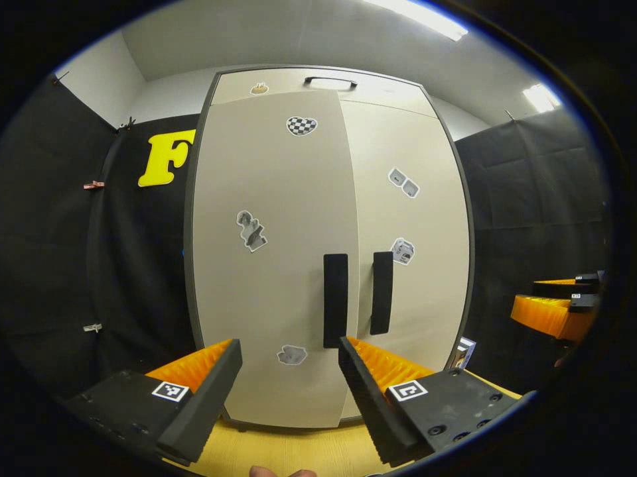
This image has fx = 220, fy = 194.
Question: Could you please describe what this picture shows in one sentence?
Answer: A wide-angle view from a gripper shows a beige two-door cabinet with dark handles and several stickers, standing in front of black curtains with a yellow letter on the left.

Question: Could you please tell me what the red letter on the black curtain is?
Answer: It's a yellow letter F.

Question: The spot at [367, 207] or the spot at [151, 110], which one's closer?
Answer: spot at [367, 207]

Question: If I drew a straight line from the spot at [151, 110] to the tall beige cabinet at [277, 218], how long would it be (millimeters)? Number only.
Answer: 1234

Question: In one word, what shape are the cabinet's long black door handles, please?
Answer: Rectangular

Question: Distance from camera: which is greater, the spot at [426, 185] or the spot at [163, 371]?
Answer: spot at [426, 185]

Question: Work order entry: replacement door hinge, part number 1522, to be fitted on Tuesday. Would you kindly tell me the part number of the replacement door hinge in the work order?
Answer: The part number of the replacement door hinge is 1522.

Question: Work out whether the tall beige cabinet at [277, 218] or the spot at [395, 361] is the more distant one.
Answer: tall beige cabinet at [277, 218]

